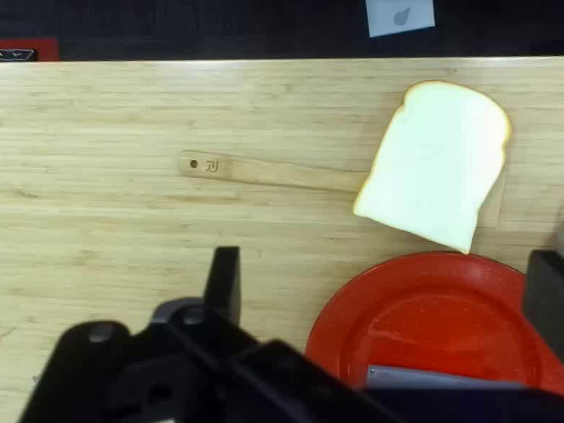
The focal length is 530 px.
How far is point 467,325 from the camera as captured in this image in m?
0.51

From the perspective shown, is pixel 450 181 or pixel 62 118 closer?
pixel 450 181

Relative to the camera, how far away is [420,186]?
1.526ft

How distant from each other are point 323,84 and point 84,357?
409 millimetres

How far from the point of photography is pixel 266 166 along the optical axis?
50.4 cm

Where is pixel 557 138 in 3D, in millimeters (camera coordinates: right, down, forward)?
(241, -64, 456)

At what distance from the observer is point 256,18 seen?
1.31m

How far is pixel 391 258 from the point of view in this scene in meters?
0.51

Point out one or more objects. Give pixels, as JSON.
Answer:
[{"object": "handle", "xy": [439, 377]}]

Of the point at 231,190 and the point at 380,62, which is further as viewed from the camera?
the point at 231,190

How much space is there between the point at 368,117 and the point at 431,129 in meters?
0.06

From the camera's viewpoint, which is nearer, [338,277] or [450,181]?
[450,181]

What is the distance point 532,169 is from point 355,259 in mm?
180

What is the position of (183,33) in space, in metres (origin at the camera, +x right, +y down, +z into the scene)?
(-0.255, -0.460, 1.353)

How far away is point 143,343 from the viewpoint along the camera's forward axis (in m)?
0.11

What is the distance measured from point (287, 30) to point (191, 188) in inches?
35.40

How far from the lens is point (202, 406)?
11.8 cm

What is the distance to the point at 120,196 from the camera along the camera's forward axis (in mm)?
539
